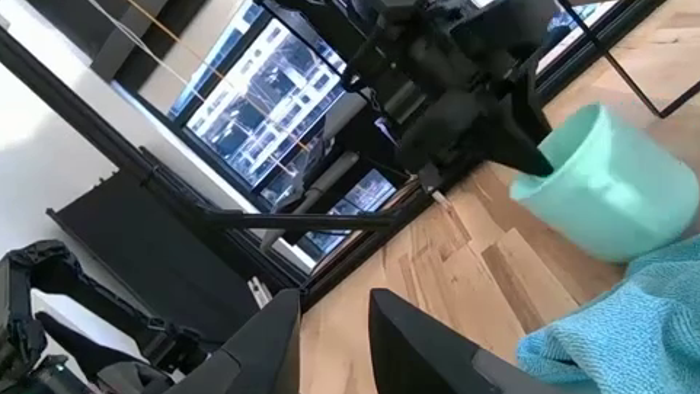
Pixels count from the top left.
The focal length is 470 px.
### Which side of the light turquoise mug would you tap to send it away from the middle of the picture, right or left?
Left

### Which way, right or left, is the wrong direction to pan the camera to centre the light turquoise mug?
Left

